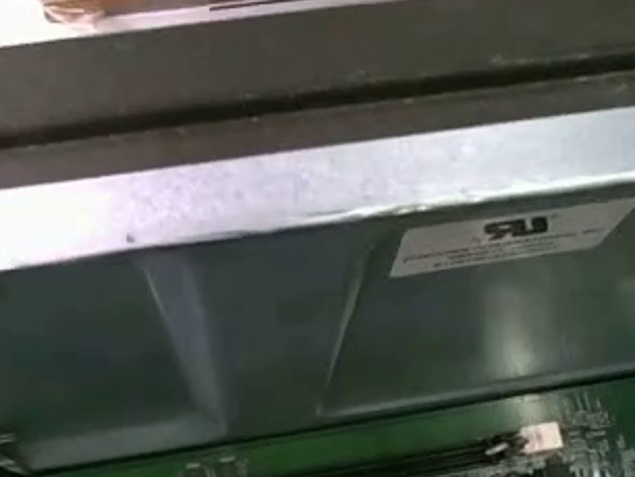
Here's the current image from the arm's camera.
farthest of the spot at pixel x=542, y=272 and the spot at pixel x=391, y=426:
The spot at pixel x=391, y=426.
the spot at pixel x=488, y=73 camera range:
6.9 centimetres.
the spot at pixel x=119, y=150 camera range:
6.5 centimetres.
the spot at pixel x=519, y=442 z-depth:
19.4 centimetres.
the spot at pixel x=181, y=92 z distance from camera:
6.6 centimetres.
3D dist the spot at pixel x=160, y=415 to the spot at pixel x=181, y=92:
11.2 centimetres.
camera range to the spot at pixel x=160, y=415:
16.6 centimetres.
